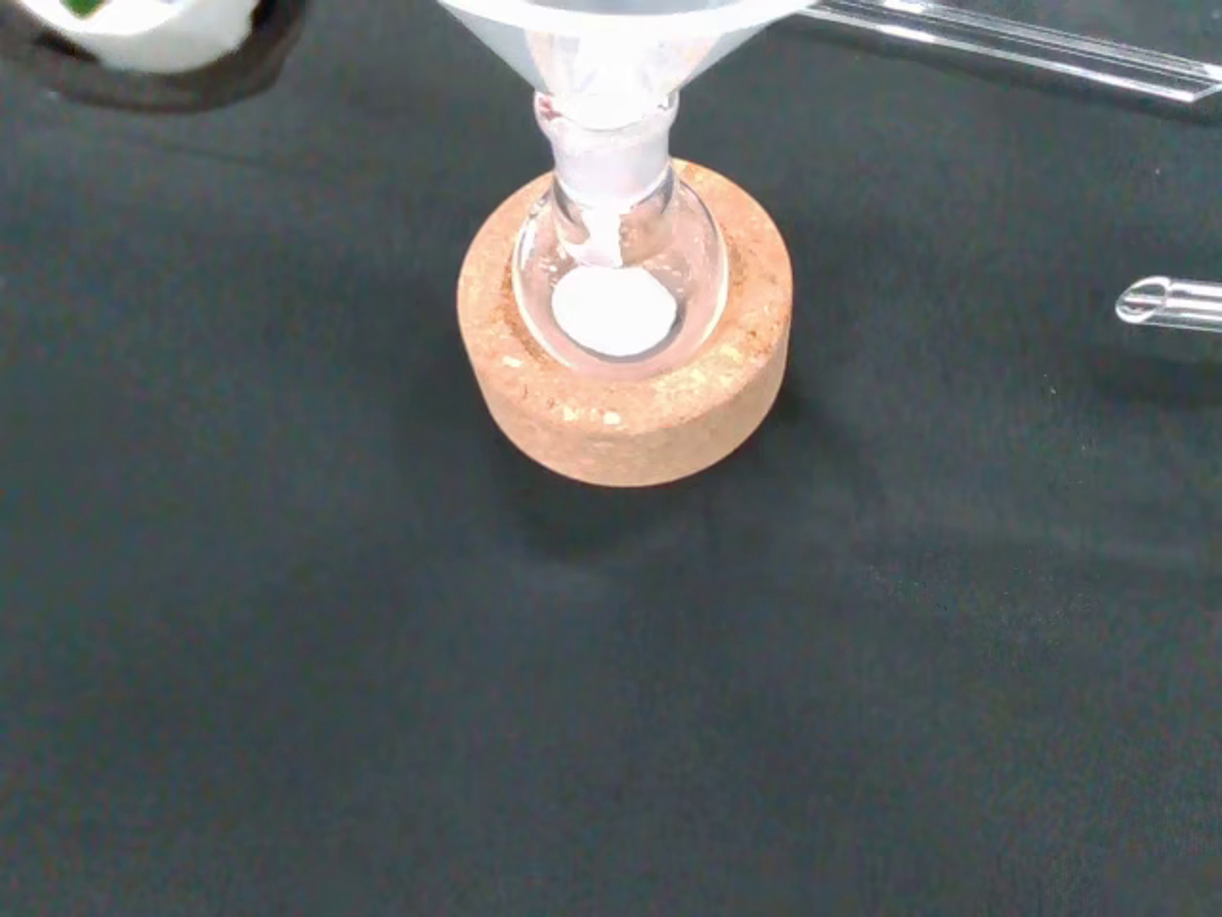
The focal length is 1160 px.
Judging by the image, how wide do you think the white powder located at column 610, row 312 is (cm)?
2.8

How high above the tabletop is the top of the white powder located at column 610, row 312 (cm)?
4.5

